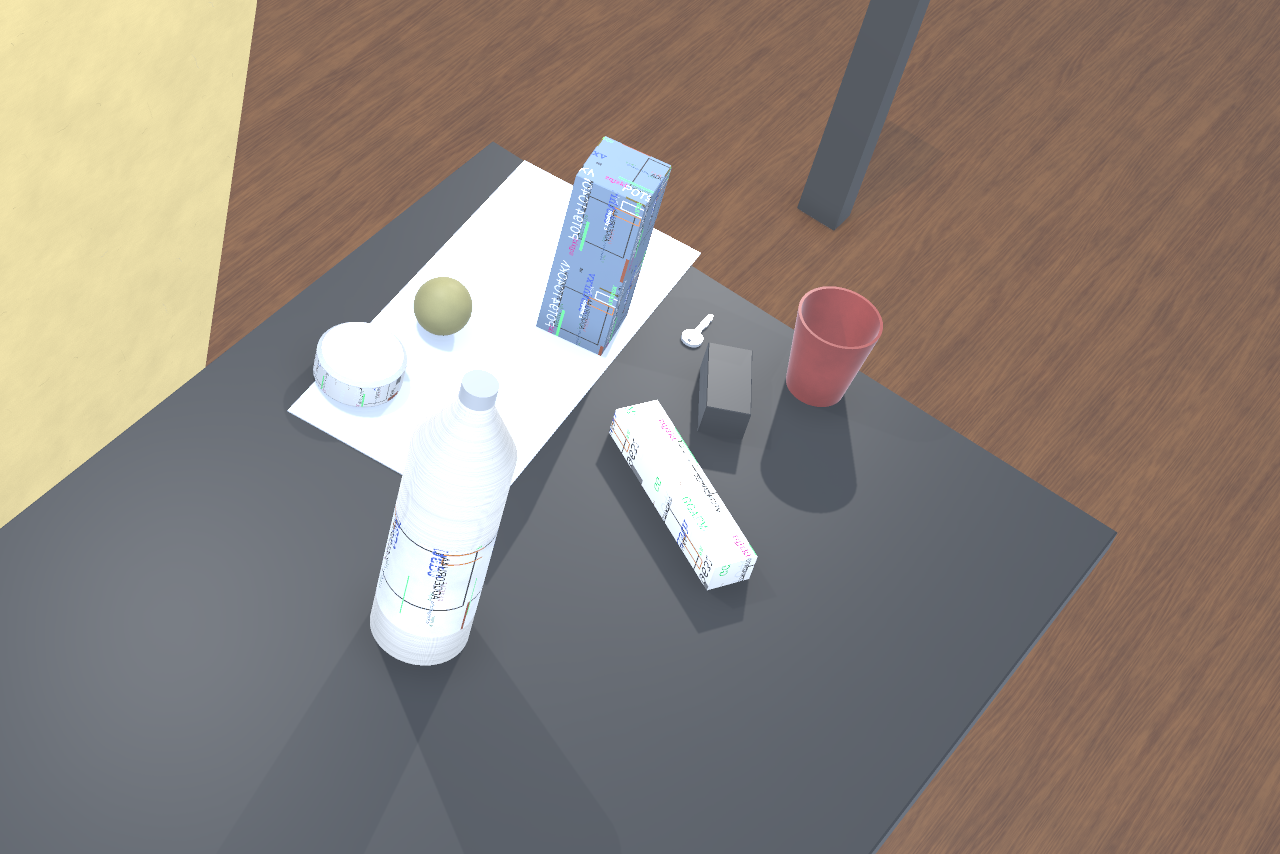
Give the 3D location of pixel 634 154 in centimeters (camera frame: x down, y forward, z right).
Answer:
(-25.6, 247.5, -0.5)

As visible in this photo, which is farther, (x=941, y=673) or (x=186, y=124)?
(x=186, y=124)

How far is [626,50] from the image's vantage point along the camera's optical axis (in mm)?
4237

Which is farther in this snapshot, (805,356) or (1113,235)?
(1113,235)

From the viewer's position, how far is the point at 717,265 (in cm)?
393.7

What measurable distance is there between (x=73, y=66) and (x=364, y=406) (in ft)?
1.577

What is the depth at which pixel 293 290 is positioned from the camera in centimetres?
371.0

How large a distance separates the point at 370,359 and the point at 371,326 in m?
0.043

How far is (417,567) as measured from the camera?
85.98 inches

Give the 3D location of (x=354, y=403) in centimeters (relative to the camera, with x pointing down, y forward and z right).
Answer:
(-2.2, 245.0, -26.6)

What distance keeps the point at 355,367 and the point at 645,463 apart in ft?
0.931

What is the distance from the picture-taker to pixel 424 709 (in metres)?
2.242

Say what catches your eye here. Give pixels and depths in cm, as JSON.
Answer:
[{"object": "key", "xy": [696, 335], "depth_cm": 262.0}]

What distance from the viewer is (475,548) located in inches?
85.46

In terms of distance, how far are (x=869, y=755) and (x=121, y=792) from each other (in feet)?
2.127

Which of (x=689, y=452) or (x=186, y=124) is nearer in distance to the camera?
(x=689, y=452)

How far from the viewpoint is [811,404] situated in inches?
102.04

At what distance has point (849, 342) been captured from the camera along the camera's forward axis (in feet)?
8.531
